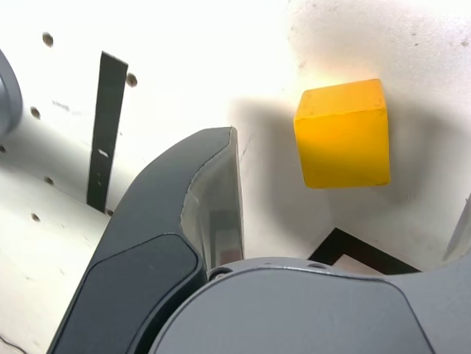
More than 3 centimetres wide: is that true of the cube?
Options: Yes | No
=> Yes
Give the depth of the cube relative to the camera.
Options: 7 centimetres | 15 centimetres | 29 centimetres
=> 15 centimetres
